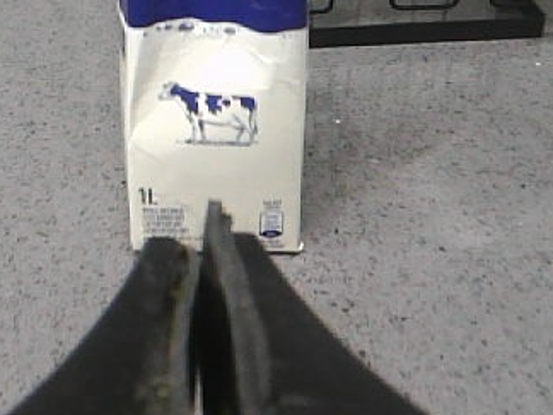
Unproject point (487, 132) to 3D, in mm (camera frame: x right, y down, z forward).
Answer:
(112, -41, 463)

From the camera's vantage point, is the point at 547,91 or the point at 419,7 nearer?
the point at 547,91

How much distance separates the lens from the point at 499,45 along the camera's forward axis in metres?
0.54

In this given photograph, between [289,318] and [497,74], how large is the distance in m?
0.45

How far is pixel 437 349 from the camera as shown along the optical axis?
1.124 ft

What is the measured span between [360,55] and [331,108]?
0.07m

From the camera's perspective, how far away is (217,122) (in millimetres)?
331

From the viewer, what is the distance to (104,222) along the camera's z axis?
39.5cm

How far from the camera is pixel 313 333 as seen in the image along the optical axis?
0.287 feet

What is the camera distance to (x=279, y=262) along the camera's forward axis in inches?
14.84

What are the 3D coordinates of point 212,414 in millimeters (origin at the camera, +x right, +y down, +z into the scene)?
(-8, 24, 105)

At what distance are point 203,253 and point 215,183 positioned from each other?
23.6 centimetres

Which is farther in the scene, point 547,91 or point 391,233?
point 547,91

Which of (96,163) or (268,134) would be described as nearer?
(268,134)

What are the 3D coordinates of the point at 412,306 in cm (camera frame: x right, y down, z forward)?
(5.5, 3.9, 35.9)

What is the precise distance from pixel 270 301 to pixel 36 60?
0.46m

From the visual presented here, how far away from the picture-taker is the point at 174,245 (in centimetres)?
11.0

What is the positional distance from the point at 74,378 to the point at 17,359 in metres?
0.27

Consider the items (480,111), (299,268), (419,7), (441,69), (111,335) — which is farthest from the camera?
(419,7)

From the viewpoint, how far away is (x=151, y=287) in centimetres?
9.6

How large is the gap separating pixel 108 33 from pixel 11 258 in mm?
224

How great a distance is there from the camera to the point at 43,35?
1.794 feet

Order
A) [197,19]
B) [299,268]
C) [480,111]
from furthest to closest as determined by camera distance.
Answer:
1. [480,111]
2. [299,268]
3. [197,19]
